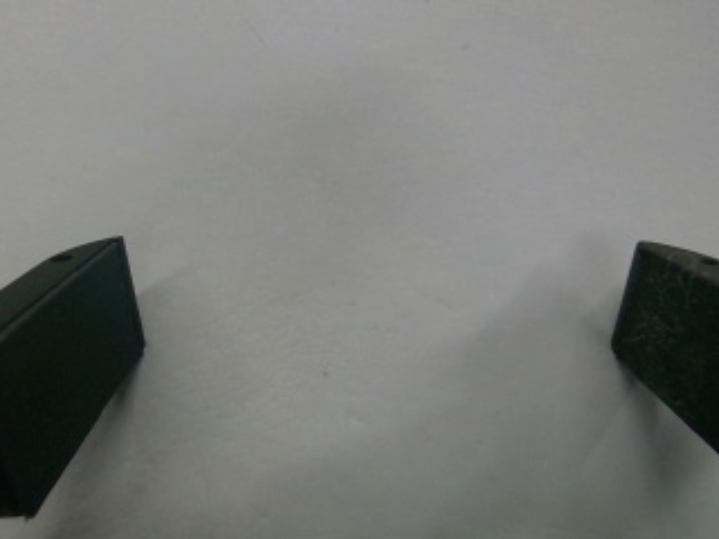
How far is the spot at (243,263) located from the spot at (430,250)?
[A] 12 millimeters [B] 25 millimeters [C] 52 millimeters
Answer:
[C] 52 millimeters
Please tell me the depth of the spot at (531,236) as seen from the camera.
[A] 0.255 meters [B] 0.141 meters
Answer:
[B] 0.141 meters
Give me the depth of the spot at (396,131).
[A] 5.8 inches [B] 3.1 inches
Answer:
[A] 5.8 inches
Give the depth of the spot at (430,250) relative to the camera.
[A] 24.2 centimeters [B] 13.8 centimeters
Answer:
[B] 13.8 centimeters
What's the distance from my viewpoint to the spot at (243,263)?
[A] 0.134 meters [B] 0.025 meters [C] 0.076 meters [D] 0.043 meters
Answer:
[A] 0.134 meters
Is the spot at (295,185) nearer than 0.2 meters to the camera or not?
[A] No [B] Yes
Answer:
[B] Yes
